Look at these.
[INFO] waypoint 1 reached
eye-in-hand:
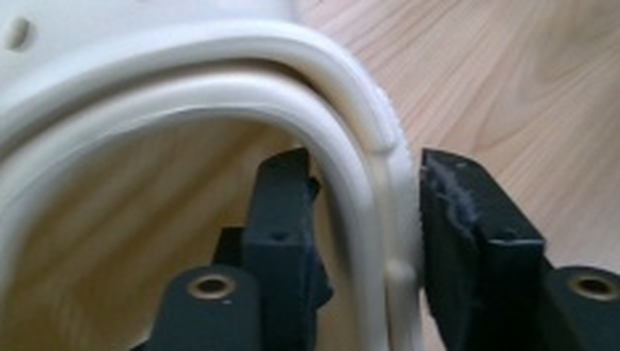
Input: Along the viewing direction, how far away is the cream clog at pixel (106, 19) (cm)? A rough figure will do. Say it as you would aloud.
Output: Ten centimetres.
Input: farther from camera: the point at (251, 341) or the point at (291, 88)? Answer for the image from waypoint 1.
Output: The point at (291, 88).
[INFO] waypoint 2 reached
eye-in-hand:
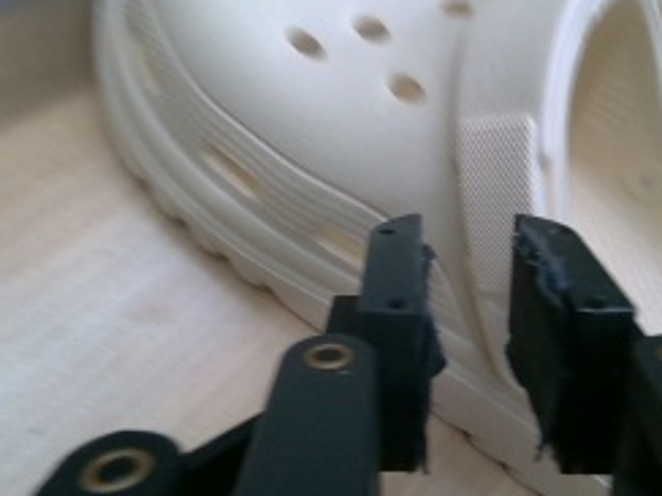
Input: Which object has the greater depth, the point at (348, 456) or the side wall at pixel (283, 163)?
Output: The side wall at pixel (283, 163).
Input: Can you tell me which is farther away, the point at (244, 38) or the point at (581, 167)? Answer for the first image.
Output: The point at (581, 167).
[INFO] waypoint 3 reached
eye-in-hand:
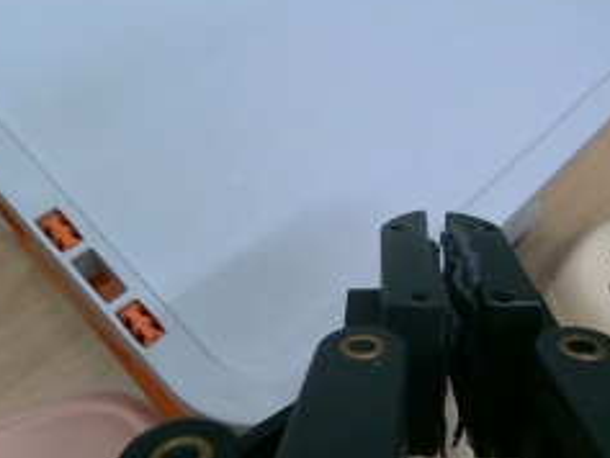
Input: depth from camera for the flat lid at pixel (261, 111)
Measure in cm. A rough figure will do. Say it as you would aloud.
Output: Fourteen centimetres.
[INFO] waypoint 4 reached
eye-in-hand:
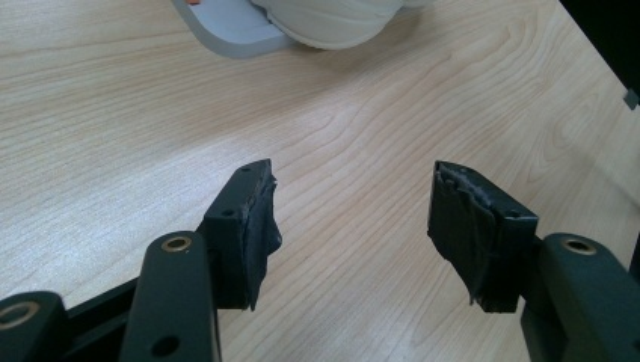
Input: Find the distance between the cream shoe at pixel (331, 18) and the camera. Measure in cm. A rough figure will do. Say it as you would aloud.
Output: Eighteen centimetres.
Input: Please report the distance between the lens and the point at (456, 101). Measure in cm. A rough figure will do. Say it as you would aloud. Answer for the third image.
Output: Fifteen centimetres.
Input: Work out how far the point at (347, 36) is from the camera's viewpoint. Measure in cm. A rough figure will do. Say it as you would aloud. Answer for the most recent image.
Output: Nineteen centimetres.
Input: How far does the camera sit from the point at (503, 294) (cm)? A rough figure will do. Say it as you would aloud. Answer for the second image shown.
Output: Eleven centimetres.
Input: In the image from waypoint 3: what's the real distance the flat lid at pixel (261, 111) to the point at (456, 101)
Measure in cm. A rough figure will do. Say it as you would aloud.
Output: Five centimetres.
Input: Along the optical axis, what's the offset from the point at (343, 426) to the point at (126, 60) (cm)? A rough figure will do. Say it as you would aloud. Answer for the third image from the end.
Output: Eleven centimetres.
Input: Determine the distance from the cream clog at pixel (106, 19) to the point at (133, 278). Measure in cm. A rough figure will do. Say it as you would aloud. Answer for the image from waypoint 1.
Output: Eight centimetres.
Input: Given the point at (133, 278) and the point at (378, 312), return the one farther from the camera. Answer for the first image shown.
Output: The point at (133, 278).
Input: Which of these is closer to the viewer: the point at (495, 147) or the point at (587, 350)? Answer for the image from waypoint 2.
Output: The point at (587, 350).
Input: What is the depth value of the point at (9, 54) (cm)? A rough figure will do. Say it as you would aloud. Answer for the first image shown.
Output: Ten centimetres.
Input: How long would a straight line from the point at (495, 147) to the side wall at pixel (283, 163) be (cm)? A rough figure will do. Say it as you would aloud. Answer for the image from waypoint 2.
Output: Five centimetres.
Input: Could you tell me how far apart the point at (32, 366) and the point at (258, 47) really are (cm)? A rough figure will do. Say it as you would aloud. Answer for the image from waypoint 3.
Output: Twenty centimetres.
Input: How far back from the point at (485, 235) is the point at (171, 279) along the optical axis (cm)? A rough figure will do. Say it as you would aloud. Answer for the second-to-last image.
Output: Three centimetres.
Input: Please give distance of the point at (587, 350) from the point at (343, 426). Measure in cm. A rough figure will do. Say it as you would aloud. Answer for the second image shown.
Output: Four centimetres.
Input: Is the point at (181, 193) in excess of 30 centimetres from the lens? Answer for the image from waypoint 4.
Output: No.
